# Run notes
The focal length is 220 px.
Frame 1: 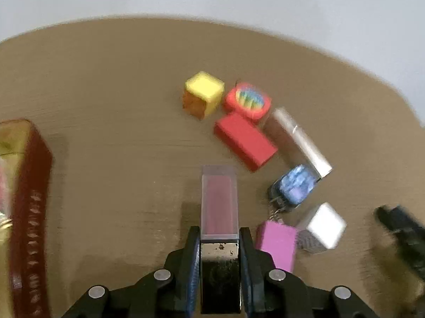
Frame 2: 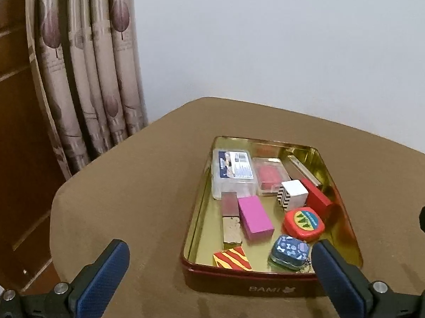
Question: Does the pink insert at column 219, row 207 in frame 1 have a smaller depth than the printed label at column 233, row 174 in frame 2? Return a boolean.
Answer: true

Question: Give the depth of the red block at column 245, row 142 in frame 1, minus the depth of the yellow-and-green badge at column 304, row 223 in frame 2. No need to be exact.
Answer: -2 in

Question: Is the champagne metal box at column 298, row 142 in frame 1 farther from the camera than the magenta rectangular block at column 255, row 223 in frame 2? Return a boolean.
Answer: false

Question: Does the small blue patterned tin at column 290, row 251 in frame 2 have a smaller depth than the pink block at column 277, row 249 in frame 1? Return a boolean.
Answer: false

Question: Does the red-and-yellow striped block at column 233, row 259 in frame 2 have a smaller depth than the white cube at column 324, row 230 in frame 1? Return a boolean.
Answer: false

